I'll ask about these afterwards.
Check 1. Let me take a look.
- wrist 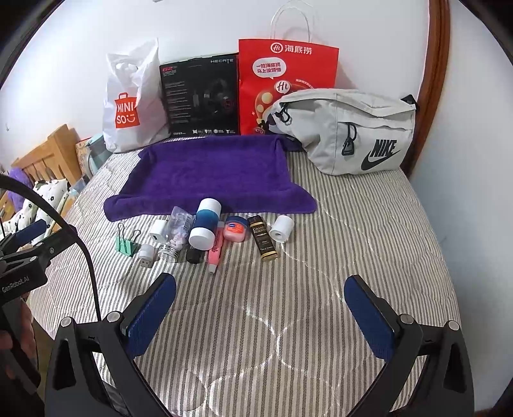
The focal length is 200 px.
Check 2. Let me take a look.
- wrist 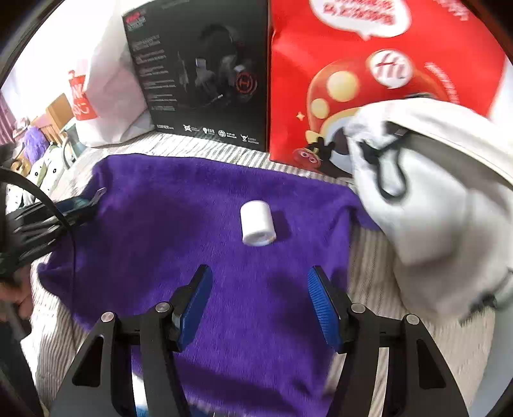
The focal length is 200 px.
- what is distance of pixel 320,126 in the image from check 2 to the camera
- 17.0 cm
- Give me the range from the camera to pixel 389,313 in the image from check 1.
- 6.6 cm
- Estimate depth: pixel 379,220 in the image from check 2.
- 11.9 cm
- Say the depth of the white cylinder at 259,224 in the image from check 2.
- 16.6 cm
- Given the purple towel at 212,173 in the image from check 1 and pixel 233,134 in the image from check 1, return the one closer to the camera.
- The purple towel at 212,173 in the image from check 1
